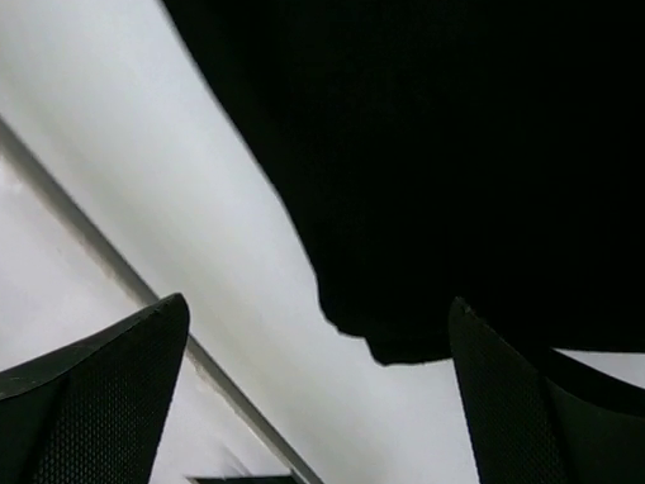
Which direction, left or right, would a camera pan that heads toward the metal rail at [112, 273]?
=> left
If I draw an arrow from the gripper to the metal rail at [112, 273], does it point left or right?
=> left
